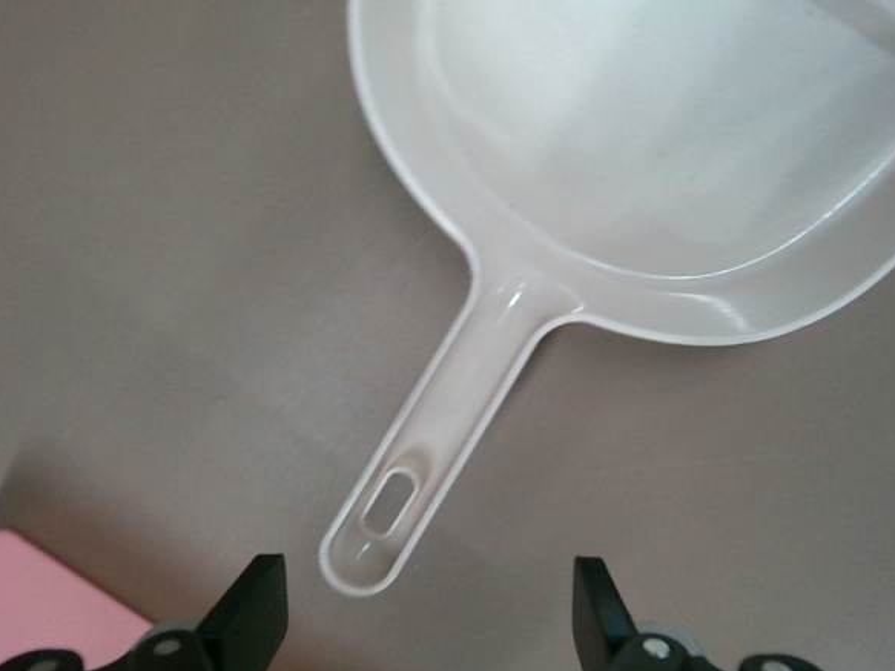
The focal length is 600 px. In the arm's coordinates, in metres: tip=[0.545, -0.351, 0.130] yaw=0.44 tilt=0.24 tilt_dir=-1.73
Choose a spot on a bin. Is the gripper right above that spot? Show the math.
Bin: pixel (29, 575)
Going straight down, the gripper lands at: (481, 422)
Gap right in the image: about -0.267 m
Gap up in the image: about -0.098 m
Image right, in the arm's axes = (cos(yaw), sin(yaw)) = (cos(0.44), sin(0.44)) = (0.905, 0.426)
Image up, in the arm's axes = (-sin(yaw), cos(yaw)) = (-0.426, 0.905)
Move = gap right * image right + gap up * image up = -0.267 * (0.905, 0.426) + (-0.098) * (-0.426, 0.905) = (-0.200, -0.202) m
Goal = tip + move = (0.545, -0.351) + (-0.200, -0.202) = (0.345, -0.553) m
Length of the move = sqrt((-0.200)^2 + (-0.202)^2) = 0.284 m
Lined up (within 0.02 m)? 0.284 >= 0.02, so no
